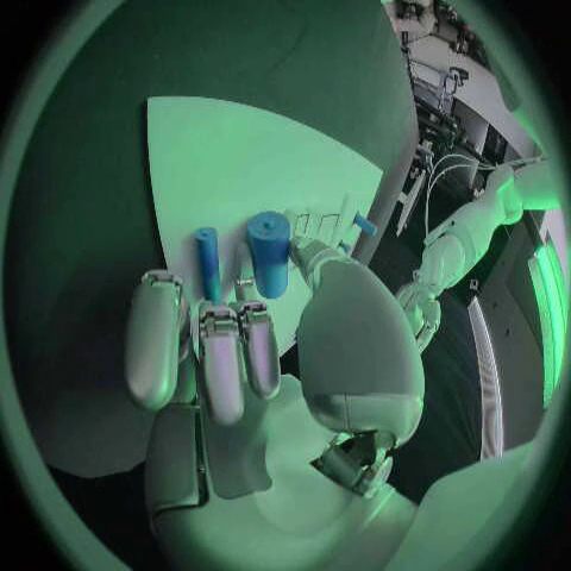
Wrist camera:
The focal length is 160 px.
* **lens-to-thick blue cylinder distance:** 4.8 inches
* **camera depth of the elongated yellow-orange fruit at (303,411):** Elongated yellow-orange fruit not found
* **the white board at (262,162)–pixel (276,140) distance:** 0.7 inches
* **thinner blue peg pixel:** (208,262)
